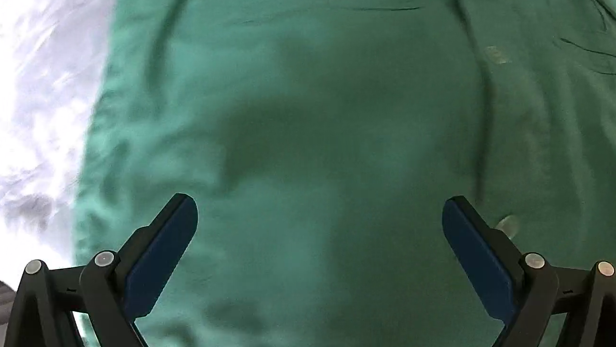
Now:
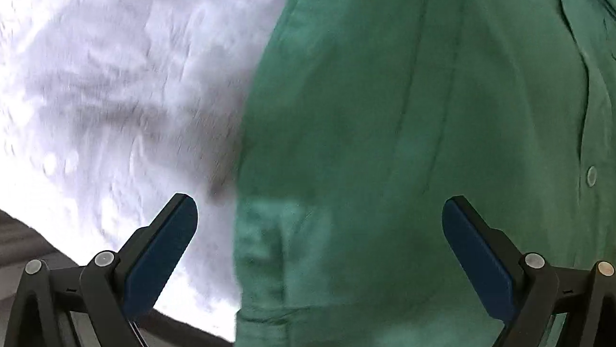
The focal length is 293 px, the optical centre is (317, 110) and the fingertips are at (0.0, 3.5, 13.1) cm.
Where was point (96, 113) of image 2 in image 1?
[16, 206]
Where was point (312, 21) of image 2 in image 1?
[114, 119]
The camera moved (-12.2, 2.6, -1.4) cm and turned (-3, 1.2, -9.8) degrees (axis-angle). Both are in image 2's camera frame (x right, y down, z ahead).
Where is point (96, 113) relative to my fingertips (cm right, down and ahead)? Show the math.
In image 1: (16, 206)
Lens distortion: too large to triangulate
Depth by eye: about 14.8 cm
Right of the camera: about -14.1 cm
Down from the camera: about 0.2 cm
Offset = (right, down, depth) - fingertips = (-14.1, 0.2, 14.8) - (0.0, 3.5, 13.1) = (-14.1, -3.3, 1.7) cm
If I closed now, would that point be between the fingertips? no
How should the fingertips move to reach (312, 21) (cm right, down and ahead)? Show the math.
In image 1: (114, 119)
Lens distortion: too large to triangulate
Depth by eye: about 16.1 cm
Right of the camera = (x - centre x) * depth / focal length = (312 - 317) * 16.1 / 293 = -0.3 cm
Down from the camera = (y - centre y) * depth / focal length = (21 - 110) * 16.1 / 293 = -4.9 cm
Offset = (right, down, depth) - fingertips = (-0.3, -4.9, 16.1) - (0.0, 3.5, 13.1) = (-0.3, -8.4, 3.0) cm
If I closed now, would that point be between the fingertips? no
